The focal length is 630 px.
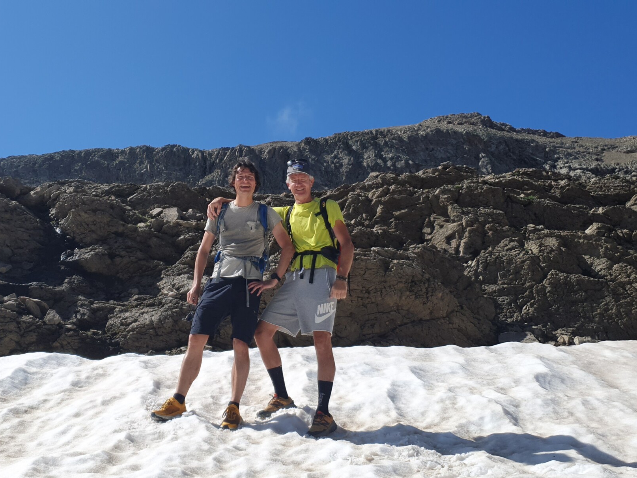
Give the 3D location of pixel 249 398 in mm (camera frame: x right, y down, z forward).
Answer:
(-611, 1392, 5442)

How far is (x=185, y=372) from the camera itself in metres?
4.61

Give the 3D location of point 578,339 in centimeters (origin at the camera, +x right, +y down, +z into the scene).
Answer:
(372, 145, 951)

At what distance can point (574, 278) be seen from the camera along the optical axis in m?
10.9

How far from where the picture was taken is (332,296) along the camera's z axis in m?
4.68

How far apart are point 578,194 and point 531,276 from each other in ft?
13.6

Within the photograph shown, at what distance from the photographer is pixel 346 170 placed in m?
52.5

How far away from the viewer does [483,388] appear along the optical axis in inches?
225

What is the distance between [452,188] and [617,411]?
905cm

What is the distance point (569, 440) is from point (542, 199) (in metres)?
10.1

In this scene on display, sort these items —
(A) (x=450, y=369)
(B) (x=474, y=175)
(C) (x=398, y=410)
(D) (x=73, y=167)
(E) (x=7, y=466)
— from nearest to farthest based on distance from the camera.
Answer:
(E) (x=7, y=466) < (C) (x=398, y=410) < (A) (x=450, y=369) < (B) (x=474, y=175) < (D) (x=73, y=167)

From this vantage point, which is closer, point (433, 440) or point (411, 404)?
point (433, 440)

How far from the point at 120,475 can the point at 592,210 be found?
12.1m

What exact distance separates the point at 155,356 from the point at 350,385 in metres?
2.38

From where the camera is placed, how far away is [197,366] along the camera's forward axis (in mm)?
4637

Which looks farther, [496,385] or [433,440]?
[496,385]

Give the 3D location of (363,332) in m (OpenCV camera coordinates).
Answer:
(0.67, 1.44, 9.74)

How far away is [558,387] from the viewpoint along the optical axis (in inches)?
226

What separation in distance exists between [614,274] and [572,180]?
516 centimetres

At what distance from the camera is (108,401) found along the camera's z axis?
5086mm

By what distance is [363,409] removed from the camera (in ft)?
17.1

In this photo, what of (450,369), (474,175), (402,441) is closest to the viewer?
(402,441)

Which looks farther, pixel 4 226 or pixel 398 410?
pixel 4 226
